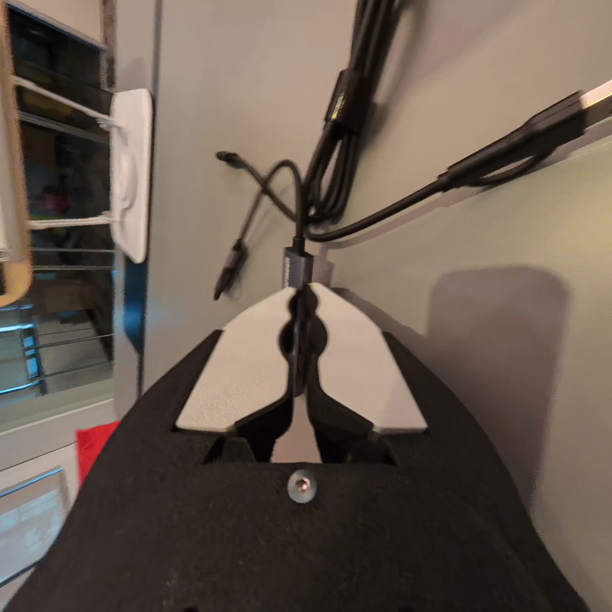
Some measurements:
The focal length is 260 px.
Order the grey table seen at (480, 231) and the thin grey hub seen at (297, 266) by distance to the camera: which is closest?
grey table
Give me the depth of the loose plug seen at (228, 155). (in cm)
20.7
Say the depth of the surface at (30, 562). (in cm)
188.7
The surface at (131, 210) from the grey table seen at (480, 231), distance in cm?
45.9
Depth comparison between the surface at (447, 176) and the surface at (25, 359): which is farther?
surface at (25, 359)
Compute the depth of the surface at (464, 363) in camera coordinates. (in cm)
11.9
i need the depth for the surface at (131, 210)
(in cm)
39.3
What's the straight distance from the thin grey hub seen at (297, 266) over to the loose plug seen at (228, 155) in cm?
13.2
